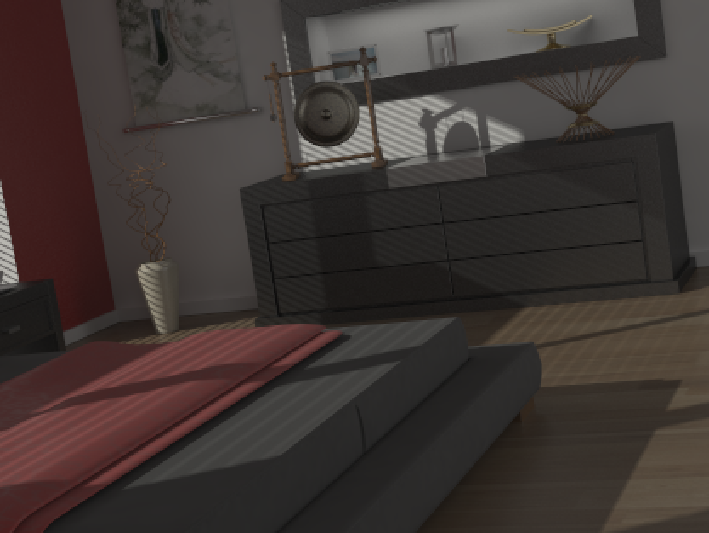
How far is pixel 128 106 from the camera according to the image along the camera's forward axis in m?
7.04

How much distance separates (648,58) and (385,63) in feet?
4.00

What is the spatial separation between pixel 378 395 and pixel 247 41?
11.7 feet

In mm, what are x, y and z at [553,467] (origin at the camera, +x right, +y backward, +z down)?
(483, -3746, 492)

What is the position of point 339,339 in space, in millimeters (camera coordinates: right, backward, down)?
(-44, -4159, 201)

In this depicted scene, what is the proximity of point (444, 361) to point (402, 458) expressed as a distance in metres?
0.76

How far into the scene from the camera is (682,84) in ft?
20.5

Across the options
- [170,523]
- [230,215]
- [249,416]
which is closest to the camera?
[170,523]

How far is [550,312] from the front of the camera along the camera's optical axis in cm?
581

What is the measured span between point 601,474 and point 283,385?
781mm

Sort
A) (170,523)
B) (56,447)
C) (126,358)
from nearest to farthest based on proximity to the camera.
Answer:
(170,523) → (56,447) → (126,358)

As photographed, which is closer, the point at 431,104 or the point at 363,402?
the point at 363,402

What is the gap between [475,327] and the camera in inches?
225

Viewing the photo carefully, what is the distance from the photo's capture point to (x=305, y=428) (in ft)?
10.4

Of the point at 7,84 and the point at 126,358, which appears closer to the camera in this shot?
the point at 126,358

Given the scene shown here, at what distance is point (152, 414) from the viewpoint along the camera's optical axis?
10.9 ft

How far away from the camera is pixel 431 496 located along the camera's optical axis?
10.9 feet

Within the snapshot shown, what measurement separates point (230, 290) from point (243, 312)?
0.15 m

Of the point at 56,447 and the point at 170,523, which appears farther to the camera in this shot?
the point at 56,447

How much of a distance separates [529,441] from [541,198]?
2.06 metres

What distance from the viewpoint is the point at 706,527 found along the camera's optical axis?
3165 mm

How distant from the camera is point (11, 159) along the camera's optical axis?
21.4ft

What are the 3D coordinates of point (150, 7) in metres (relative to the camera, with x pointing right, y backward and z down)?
(-0.94, -6.90, -1.19)
